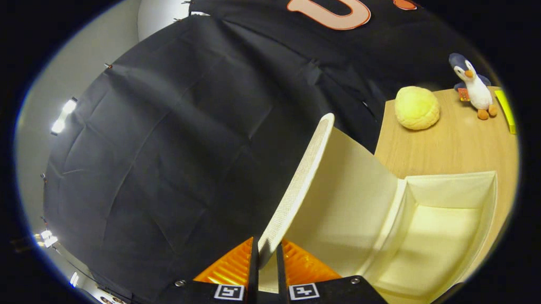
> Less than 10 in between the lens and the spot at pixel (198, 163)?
No.
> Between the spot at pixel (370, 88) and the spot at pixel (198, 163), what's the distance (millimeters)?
964 mm.
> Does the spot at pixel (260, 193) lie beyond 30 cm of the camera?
Yes.
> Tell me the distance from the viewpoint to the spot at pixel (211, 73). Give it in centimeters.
69.8 cm.
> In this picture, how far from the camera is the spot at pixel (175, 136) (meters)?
0.608 m.
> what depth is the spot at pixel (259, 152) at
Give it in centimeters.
73.2 cm.
